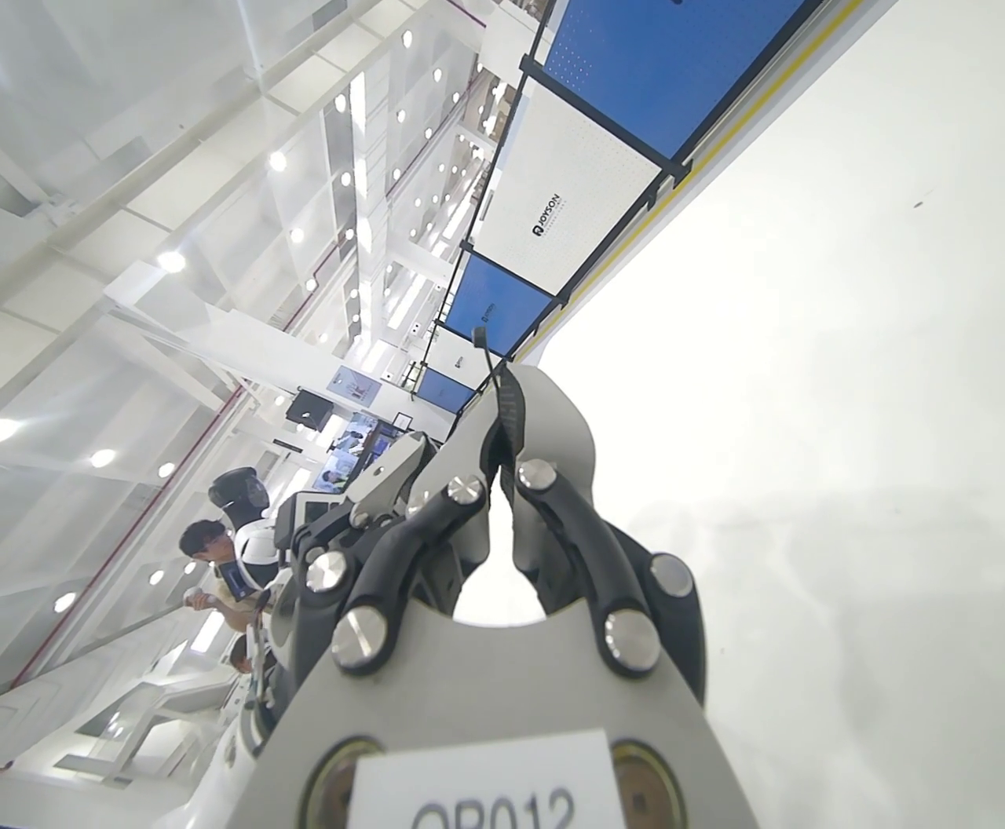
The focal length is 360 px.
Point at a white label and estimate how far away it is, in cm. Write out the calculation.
Position in the image: (556, 781)
Edge pixels: (355, 779), (614, 779)
Size in the image = 614 - 355 = 259 px
True size ~ 3.5 cm
Distance = focal length * true size / size in the image = 360 * 3.5 / 259 = 4.9 cm
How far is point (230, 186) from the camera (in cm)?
391.0
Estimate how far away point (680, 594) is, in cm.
6.9
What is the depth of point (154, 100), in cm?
350.7
